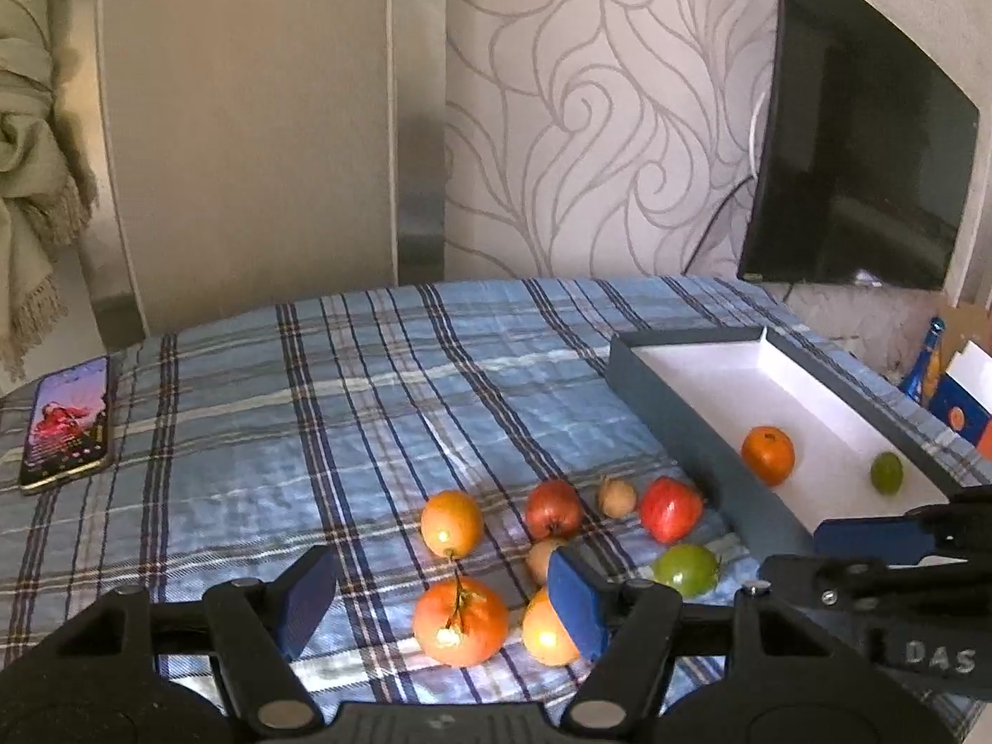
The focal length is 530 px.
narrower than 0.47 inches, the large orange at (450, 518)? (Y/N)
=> N
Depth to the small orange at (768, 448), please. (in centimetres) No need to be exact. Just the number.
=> 28
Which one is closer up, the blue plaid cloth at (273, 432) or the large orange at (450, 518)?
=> large orange
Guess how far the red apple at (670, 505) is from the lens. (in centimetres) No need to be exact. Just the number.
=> 25
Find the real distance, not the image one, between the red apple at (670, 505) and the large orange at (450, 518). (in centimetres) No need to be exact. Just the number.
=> 11
